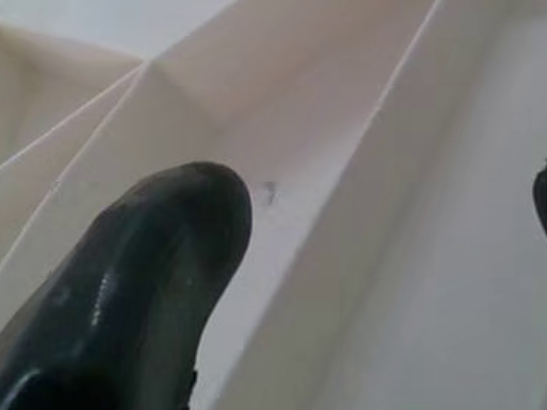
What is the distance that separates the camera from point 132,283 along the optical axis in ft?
0.226

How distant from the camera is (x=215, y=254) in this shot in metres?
0.078

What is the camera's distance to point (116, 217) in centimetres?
7.7

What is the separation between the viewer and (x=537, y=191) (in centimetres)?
9.7

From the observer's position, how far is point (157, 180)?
0.086 metres

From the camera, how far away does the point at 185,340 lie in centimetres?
7.5

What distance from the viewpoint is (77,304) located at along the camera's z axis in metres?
0.065

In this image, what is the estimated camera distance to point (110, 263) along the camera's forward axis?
69 millimetres

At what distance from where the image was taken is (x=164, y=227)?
0.073 metres
